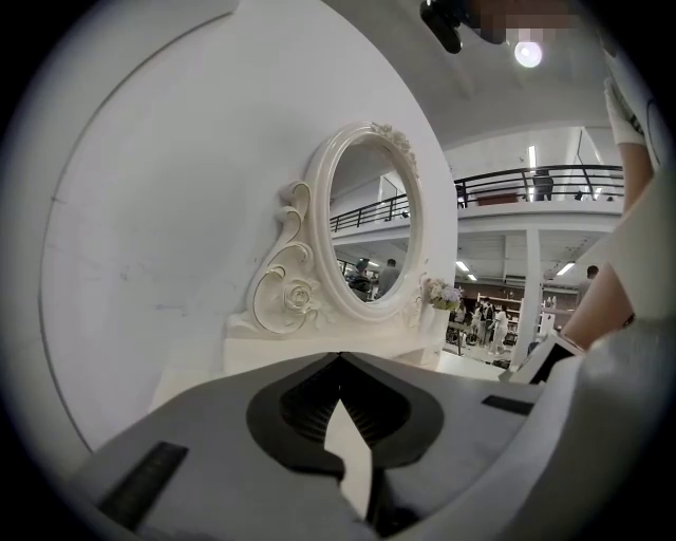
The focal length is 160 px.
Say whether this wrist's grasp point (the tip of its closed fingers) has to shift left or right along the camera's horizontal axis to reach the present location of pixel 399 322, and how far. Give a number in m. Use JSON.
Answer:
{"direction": "right", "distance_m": 0.224}

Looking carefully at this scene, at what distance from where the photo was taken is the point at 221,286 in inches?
10.49

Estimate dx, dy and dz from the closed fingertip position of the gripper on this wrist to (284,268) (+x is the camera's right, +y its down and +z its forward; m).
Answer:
(-0.117, -0.059, 0.196)

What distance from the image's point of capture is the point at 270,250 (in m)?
0.323

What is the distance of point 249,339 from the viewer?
0.267 meters

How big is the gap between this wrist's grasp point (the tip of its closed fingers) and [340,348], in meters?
0.325

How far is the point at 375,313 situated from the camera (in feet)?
1.514

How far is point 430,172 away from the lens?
75.6 centimetres

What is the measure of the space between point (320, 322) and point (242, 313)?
173 millimetres

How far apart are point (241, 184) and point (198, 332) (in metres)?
0.308

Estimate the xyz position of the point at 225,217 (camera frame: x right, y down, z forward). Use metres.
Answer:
(-0.222, -0.107, 0.263)

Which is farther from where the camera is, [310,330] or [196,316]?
[310,330]

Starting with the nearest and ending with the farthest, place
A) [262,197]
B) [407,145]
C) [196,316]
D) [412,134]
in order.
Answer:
[196,316] < [262,197] < [407,145] < [412,134]

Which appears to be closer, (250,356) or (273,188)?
(250,356)

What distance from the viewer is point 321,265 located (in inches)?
13.54

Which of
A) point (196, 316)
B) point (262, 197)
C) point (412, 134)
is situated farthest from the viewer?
point (412, 134)

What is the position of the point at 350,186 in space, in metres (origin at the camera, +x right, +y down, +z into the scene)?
(0.032, -0.258, 0.446)

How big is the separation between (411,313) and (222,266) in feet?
2.118

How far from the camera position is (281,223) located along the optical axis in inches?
13.06

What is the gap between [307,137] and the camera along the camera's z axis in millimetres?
347

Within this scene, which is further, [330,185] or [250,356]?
[330,185]

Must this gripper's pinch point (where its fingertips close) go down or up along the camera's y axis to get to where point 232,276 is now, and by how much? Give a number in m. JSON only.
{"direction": "up", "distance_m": 0.044}

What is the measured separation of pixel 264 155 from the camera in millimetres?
293

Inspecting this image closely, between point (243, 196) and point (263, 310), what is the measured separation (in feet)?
0.768

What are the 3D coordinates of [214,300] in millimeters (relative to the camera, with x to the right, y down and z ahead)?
(-240, 56, 259)

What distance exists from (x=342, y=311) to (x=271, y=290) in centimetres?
18.6

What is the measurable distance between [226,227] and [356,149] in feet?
1.453
